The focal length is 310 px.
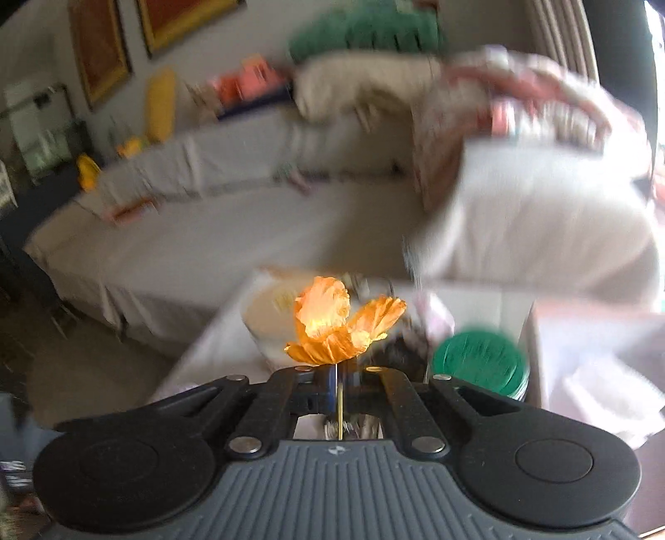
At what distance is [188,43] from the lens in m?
1.046

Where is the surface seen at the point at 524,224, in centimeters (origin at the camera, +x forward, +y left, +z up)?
(27.7, -19.5, 5.6)

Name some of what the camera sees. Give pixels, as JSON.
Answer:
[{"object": "orange fabric flower", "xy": [336, 324]}]

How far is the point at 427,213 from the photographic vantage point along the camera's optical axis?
64.0 centimetres

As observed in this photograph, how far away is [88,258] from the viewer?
3.344ft

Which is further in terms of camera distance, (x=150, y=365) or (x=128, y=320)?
(x=150, y=365)

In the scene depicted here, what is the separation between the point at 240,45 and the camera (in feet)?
3.256

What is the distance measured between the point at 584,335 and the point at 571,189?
14.8cm

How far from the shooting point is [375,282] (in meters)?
0.389

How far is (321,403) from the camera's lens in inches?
3.51

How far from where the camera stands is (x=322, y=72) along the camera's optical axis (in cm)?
75.9

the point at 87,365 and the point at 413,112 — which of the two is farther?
the point at 87,365

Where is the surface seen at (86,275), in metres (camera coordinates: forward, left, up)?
(0.911, 0.966, 0.013)

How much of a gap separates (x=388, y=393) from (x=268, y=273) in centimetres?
40.7

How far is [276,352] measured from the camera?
230 millimetres

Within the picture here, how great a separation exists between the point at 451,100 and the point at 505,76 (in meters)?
0.124

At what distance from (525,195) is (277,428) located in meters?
0.310

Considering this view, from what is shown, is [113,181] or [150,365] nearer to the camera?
[150,365]
